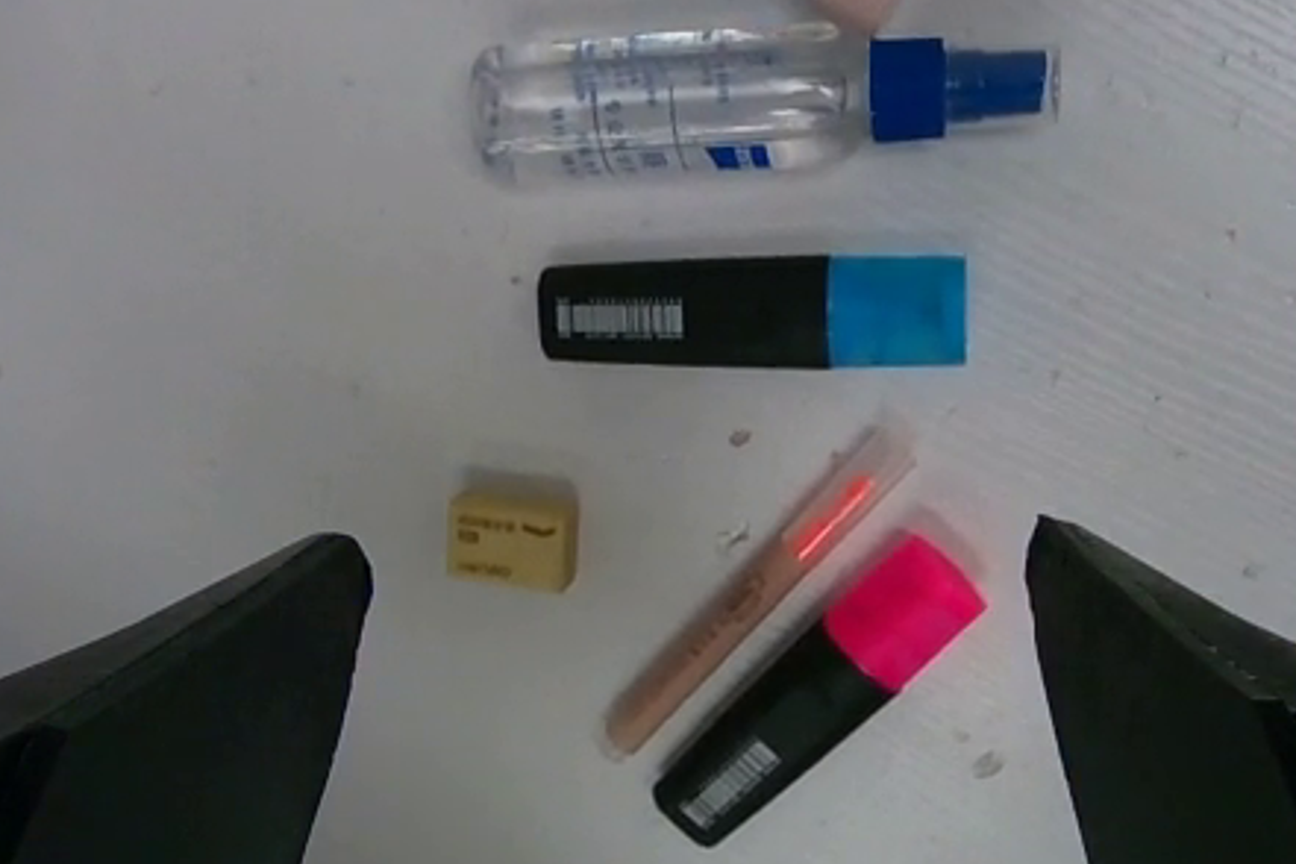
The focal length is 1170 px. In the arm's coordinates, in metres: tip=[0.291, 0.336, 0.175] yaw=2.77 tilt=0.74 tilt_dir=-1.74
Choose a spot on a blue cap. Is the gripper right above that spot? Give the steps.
Blue cap: pixel (894, 307)
Spot straight below the gripper: (821, 388)
Offset right in the picture ≈ 0.018 m
Offset up in the picture ≈ 0.022 m
Picture right, in the arm's axes = (cos(yaw), sin(yaw)) = (cos(2.77), sin(2.77)) = (-0.932, 0.363)
Picture up, in the arm's axes = (-sin(yaw), cos(yaw)) = (-0.363, -0.932)
Move = offset right · picture right + offset up · picture up = 0.018 · (-0.932, 0.363) + 0.022 · (-0.363, -0.932) = (-0.025, -0.014) m
Target = tip + move = (0.291, 0.336) + (-0.025, -0.014) = (0.266, 0.322) m
Distance to move = √((-0.025)² + (-0.014)²) = 0.029 m
Lined up (within 0.02 m)? 0.029 ≥ 0.02, so no
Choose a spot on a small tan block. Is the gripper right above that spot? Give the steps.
Small tan block: pixel (504, 539)
Spot straight below the gripper: (821, 388)
Offset right in the picture ≈ -0.082 m
Offset up in the picture ≈ -0.040 m
Picture right, in the arm's axes = (cos(yaw), sin(yaw)) = (cos(2.77), sin(2.77)) = (-0.932, 0.363)
Picture up, in the arm's axes = (-sin(yaw), cos(yaw)) = (-0.363, -0.932)
Move = offset right · picture right + offset up · picture up = -0.082 · (-0.932, 0.363) + (-0.040) · (-0.363, -0.932) = (0.091, 0.008) m
Target = tip + move = (0.291, 0.336) + (0.091, 0.008) = (0.382, 0.344) m
Distance to move = √(0.091² + 0.008²) = 0.091 m
Lined up (within 0.02 m)? 0.091 ≥ 0.02, so no
